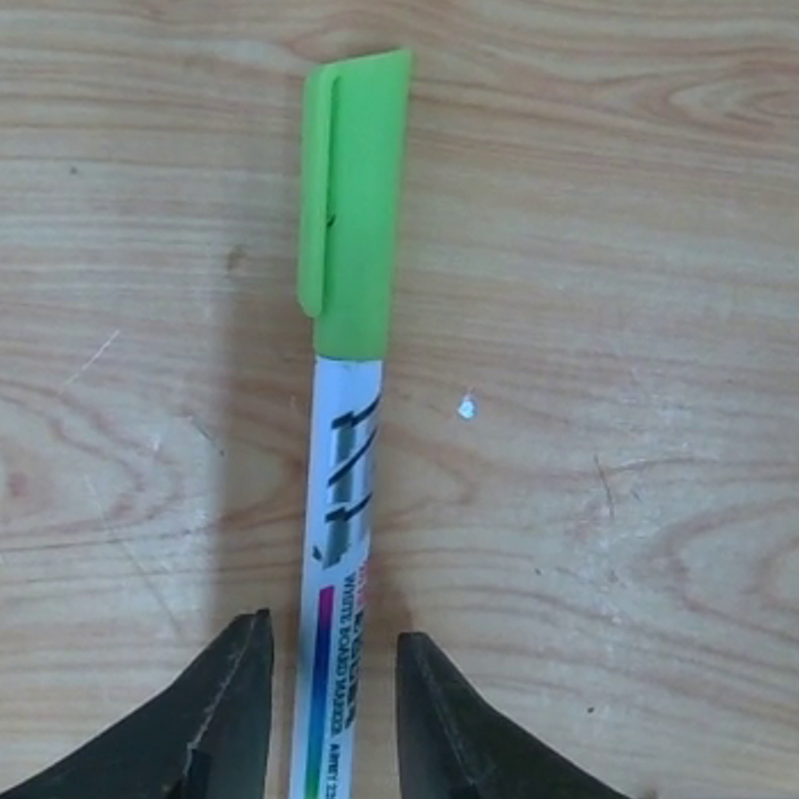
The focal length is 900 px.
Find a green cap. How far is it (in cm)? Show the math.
Position in the image: (352, 97)
Endpoints: (334, 356), (359, 58)
Size in pixels = sqrt((359 - 334)^2 + (356 - 58)^2) = 299 px
True size: about 3.9 cm
Depth = focal length * true size / size in pixels = 900 * 3.9 / 299 = 11.7 cm
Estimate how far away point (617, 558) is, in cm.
14.8
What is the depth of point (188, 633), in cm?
15.5
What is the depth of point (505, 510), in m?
0.15
